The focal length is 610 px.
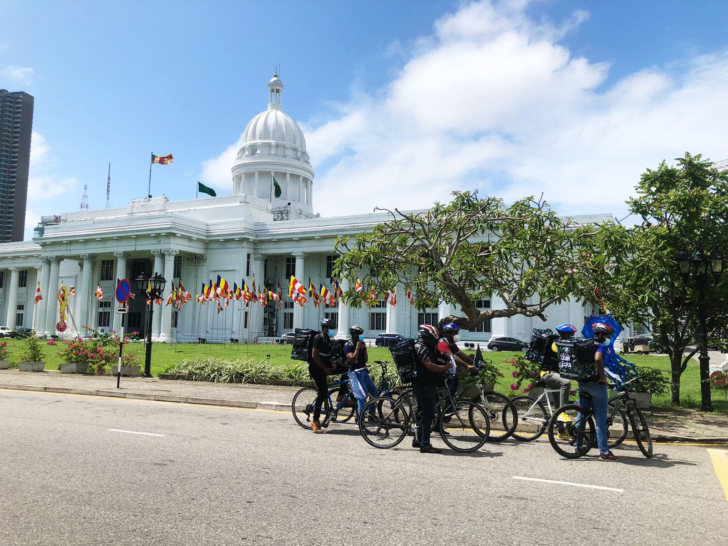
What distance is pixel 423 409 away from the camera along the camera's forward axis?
29.8ft

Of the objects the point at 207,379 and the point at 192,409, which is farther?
the point at 207,379

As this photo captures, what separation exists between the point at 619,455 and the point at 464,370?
2935 mm

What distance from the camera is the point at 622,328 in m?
12.3

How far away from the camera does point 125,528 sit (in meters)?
5.37

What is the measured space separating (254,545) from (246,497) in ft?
4.68

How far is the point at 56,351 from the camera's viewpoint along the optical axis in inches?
1455

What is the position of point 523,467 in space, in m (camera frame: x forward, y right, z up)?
(8.12, 2.13, -2.60)

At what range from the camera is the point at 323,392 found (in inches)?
424

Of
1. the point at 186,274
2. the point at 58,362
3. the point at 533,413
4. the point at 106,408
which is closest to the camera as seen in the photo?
the point at 533,413

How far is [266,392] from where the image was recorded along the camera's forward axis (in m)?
17.1

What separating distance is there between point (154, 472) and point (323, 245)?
52.2m

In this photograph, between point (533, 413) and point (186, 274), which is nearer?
point (533, 413)

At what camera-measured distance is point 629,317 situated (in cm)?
1562

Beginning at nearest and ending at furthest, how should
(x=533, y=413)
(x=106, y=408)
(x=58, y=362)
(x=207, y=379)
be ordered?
(x=533, y=413), (x=106, y=408), (x=207, y=379), (x=58, y=362)

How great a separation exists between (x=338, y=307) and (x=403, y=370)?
5014 centimetres

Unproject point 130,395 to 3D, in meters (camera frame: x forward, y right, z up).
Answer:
(16.69, -6.42, -3.37)

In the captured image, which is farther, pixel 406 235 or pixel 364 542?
pixel 406 235

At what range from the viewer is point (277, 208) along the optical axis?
2940 inches

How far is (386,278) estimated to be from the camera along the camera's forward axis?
1550 cm

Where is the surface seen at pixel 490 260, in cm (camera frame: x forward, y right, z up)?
(1530, 318, 32)

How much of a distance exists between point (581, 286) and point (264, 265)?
52274mm

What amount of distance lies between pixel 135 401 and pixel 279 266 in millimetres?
49427
